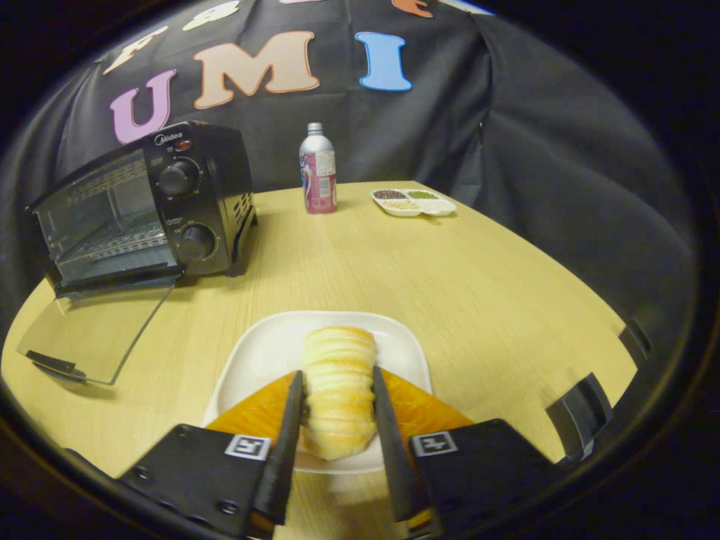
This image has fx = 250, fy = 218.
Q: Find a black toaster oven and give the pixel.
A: (154, 203)
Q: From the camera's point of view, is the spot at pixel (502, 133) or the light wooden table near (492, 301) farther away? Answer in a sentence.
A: The spot at pixel (502, 133) is the more distant one.
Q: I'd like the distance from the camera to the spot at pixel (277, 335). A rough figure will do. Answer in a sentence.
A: It's roughly 7 inches from the lens.
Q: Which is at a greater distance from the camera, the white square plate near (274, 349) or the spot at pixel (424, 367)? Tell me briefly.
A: The white square plate near (274, 349), I'd say.
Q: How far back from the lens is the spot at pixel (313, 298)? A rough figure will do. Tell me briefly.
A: 10 inches or so.
